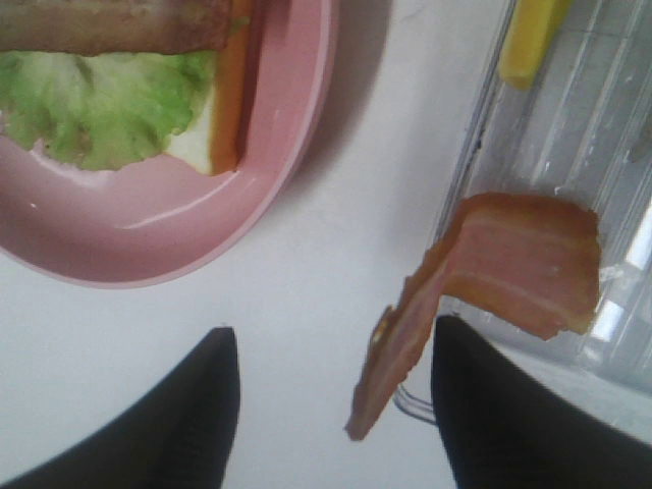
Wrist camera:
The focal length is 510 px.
Operator: Measure the surface at [145, 47] to the surface at [373, 381], straight line. No need to be exact.
Robot: 132 millimeters
Operator: Measure the surface at [193, 286] to the surface at [142, 369], straight line. No need to be exact.
Robot: 57 millimeters
Operator: Measure the surface at [627, 48] to the surface at [19, 210], straight line. No need to be exact.
Robot: 243 millimeters
Operator: I need to know which of the surface at [627, 48] and the surface at [373, 381] is farther from the camera.
Robot: The surface at [627, 48]
Operator: closer to camera: the surface at [142, 369] or the surface at [145, 47]?
Robot: The surface at [145, 47]
